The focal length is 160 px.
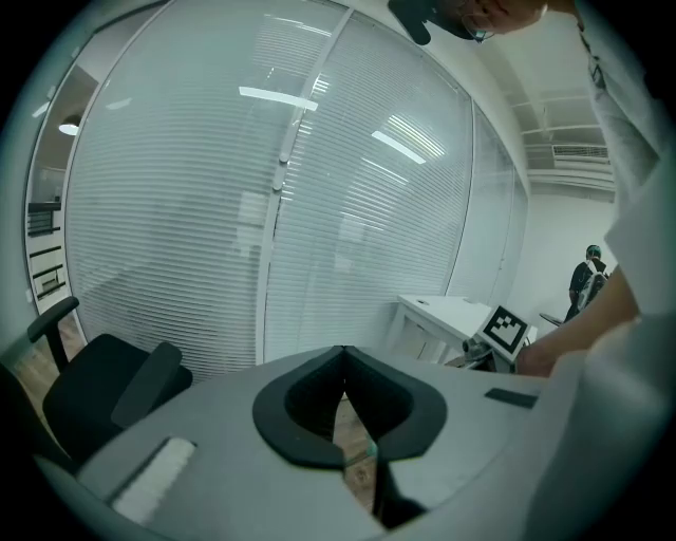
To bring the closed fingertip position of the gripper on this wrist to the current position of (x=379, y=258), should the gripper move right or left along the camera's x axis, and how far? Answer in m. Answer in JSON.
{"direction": "right", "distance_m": 0.166}

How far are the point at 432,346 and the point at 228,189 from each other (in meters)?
1.504

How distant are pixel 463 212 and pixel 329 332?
1.068 metres

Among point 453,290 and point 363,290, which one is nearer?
point 363,290

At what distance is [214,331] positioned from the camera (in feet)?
1.645

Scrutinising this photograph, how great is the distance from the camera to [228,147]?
37.5cm

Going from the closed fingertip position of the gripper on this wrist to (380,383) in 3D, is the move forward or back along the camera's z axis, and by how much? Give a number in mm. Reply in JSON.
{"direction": "back", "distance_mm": 44}

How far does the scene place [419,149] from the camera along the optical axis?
24.22 inches

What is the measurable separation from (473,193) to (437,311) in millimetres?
895

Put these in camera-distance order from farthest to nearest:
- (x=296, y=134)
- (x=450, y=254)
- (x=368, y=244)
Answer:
1. (x=450, y=254)
2. (x=368, y=244)
3. (x=296, y=134)

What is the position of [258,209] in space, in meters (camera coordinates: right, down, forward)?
(-0.265, -0.197, 0.468)

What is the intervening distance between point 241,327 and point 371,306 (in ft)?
1.843

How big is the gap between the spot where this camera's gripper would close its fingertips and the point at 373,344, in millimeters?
804

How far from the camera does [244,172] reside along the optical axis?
42.0 cm

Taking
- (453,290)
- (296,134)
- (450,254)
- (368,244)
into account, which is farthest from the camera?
(453,290)

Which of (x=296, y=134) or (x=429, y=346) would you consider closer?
(x=296, y=134)

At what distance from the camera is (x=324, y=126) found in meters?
0.457

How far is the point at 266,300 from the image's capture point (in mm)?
540

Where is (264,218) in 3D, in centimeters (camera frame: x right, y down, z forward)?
(-24.5, -17.1, 47.9)

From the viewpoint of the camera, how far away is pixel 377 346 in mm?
826

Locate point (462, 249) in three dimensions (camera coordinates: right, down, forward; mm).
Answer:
(820, -137, 911)

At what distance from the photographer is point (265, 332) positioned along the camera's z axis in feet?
1.874

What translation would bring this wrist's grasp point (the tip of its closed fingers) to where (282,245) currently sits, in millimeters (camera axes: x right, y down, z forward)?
(-202, -137, 411)

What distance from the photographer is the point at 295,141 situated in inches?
17.35

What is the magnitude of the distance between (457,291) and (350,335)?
0.871 meters

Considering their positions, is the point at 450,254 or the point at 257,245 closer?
the point at 257,245

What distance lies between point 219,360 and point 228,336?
0.485 feet
